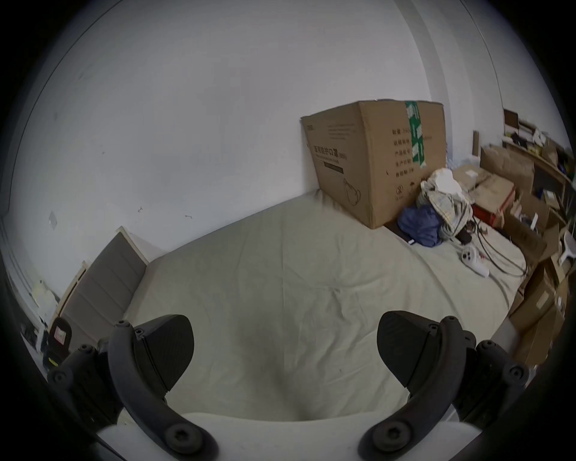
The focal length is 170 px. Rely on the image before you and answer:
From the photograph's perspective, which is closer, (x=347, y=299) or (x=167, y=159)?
(x=347, y=299)

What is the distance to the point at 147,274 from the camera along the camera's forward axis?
37.16 inches

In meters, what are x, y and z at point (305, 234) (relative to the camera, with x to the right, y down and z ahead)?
(0.079, 0.015, 0.773)

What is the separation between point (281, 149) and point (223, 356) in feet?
3.556

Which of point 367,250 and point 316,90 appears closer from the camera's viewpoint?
point 367,250

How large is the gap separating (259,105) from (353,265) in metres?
0.987

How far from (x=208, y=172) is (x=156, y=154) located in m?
0.387

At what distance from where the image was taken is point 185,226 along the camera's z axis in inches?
42.55

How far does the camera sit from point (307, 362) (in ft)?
1.115

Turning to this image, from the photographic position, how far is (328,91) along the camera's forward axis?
85.1 cm

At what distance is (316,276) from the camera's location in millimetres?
562

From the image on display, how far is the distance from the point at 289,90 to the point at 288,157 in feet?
1.466

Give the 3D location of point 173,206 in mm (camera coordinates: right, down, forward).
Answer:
(-782, -167, 994)

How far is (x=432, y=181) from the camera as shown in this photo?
0.523m

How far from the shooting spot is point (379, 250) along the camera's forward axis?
0.560 meters

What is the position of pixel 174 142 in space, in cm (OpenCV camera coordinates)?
(-69.6, -54.4, 80.2)

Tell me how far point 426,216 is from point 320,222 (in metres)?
0.479

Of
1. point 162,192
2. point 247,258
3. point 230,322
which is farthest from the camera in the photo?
point 162,192

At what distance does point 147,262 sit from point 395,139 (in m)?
1.784

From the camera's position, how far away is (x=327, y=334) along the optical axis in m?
0.388

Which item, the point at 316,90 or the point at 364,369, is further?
the point at 316,90

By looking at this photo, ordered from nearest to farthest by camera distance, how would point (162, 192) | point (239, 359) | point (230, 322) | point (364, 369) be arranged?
point (364, 369) → point (239, 359) → point (230, 322) → point (162, 192)

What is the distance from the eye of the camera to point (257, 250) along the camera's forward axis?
2.572ft
